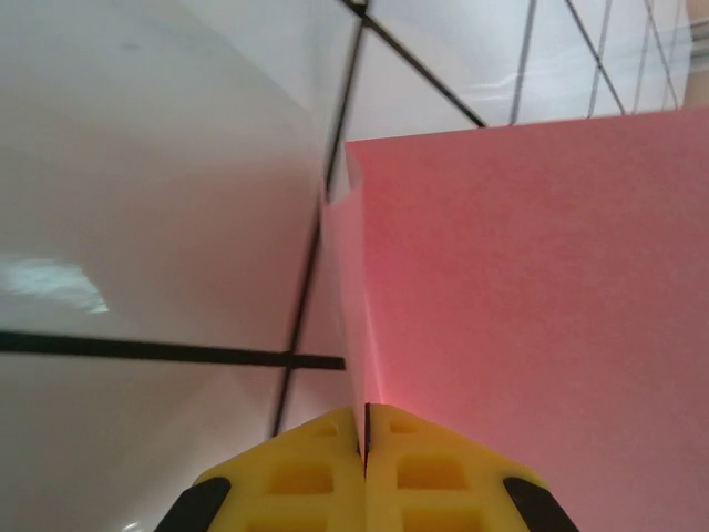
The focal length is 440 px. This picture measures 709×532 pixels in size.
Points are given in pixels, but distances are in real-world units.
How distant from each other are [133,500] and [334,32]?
0.123 metres

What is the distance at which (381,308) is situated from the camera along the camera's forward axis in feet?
0.439

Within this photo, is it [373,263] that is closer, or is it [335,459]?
[335,459]

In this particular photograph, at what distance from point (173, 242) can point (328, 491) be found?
5.8cm

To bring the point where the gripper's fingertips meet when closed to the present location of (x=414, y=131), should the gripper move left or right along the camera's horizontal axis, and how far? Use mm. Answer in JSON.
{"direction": "right", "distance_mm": 18}

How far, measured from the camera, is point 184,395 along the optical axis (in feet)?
0.318

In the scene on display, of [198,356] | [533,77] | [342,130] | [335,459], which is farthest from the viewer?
[533,77]

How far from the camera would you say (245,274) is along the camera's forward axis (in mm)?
106

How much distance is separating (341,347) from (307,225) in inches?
1.52

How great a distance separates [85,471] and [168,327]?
31 millimetres

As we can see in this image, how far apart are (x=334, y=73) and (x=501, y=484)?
106mm

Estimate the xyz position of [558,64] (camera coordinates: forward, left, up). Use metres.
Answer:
(0.231, -0.109, 0.110)

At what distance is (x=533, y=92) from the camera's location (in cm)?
21.2

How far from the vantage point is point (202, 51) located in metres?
0.093

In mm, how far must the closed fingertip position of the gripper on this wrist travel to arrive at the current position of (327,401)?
38

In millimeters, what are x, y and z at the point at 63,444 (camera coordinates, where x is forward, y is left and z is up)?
(81, 54, -32)

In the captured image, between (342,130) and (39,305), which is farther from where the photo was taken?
(342,130)

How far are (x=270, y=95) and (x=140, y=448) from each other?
8.5 cm

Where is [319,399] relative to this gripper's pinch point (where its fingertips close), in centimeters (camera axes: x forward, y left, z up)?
(3.4, 1.2, -0.3)

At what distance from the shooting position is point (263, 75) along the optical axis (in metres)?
0.104

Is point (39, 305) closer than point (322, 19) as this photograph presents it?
Yes

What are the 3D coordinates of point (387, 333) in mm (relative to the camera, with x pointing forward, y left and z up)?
(135, -10, -19)

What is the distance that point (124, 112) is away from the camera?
0.083m

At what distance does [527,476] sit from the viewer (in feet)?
0.208

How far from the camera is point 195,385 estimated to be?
99mm

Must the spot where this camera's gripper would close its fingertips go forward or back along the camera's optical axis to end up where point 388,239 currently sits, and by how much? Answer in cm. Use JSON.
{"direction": "forward", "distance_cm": 3.6}

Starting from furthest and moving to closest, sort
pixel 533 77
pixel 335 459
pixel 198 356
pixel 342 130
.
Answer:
pixel 533 77, pixel 342 130, pixel 198 356, pixel 335 459
